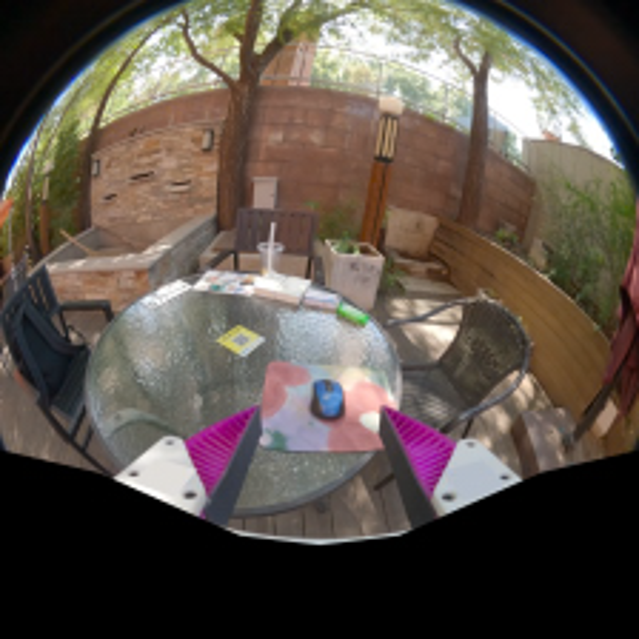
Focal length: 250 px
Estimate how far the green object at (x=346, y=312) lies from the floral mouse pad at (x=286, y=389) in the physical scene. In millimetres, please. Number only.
316
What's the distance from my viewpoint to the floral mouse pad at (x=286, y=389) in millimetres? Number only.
466
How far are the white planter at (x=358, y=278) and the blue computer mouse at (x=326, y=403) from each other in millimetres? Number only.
1709
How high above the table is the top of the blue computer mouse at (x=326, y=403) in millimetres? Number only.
39
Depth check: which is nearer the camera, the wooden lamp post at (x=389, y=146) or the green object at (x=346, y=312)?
green object
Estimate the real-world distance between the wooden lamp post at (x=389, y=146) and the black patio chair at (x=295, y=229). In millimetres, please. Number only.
1432
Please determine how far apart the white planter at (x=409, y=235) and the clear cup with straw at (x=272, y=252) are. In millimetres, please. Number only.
3283
